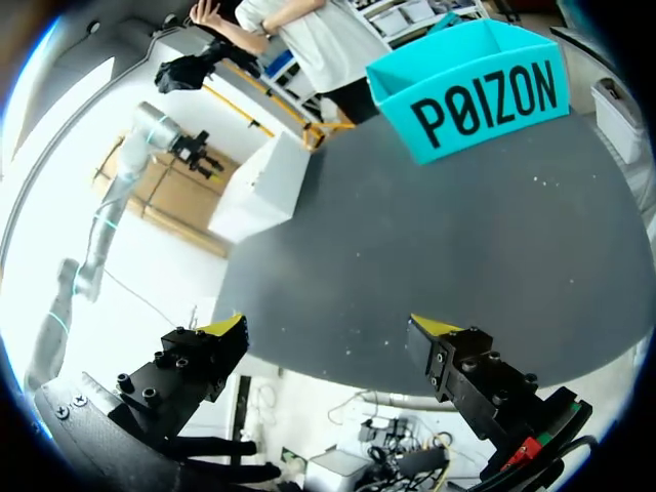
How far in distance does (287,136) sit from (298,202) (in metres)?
0.246

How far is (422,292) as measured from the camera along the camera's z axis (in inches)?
10.98

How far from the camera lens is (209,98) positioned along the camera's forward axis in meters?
1.666

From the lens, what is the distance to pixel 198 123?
1.543 meters

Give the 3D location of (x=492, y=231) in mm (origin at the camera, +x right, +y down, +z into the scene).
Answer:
(231, -16, 239)

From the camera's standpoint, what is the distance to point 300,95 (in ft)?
6.810

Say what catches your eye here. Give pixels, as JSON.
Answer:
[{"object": "teal box", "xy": [482, 86]}]

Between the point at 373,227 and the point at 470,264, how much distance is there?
195mm

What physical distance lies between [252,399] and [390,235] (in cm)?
181.0

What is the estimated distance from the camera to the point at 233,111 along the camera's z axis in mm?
1819

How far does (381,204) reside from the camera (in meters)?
0.408

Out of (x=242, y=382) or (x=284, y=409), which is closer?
(x=284, y=409)

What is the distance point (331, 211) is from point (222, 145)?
1.721m

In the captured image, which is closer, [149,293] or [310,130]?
[149,293]

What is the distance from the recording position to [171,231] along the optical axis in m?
1.256

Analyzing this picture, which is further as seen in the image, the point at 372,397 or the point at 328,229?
the point at 372,397

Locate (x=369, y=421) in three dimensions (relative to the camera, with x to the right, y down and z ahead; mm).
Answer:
(187, 791, 701)

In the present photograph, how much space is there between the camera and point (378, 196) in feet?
1.392
